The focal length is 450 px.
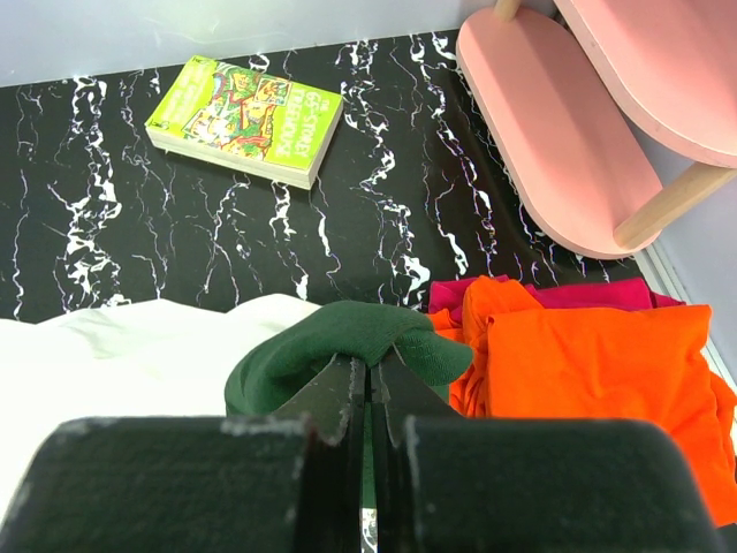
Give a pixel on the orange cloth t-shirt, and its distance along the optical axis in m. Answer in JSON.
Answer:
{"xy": [599, 369], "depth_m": 0.361}

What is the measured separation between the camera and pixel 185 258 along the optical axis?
48.4cm

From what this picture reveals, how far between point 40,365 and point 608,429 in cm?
48.2

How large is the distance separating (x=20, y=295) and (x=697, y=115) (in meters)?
0.642

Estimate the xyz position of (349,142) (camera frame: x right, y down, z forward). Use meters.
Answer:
(-0.029, -0.173, 0.559)

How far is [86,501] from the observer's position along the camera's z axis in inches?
1.20

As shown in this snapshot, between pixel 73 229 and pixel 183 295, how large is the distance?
14.9cm

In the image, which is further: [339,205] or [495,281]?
[339,205]

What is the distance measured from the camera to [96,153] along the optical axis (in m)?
0.525

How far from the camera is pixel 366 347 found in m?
0.120

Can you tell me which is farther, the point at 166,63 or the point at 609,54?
the point at 166,63

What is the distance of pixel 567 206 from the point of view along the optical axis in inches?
20.07

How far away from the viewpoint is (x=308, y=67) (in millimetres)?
600

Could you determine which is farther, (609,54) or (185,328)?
(185,328)

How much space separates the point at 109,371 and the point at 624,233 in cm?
53.2

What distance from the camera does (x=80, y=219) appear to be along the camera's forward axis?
492 millimetres

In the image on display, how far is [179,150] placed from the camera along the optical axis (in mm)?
528

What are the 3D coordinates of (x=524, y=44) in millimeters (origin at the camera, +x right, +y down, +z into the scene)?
(205, -321, 606)
